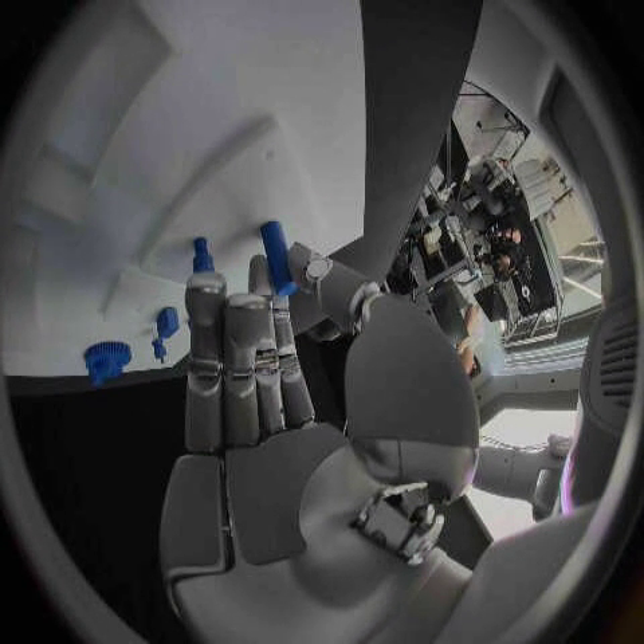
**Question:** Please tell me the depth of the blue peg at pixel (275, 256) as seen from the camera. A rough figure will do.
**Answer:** 114 mm

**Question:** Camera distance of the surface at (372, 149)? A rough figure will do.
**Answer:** 105 mm

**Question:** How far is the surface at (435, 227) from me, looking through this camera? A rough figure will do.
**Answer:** 982 mm

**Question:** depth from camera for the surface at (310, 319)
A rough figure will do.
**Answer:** 525 mm

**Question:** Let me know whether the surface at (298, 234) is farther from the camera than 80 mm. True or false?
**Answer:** True

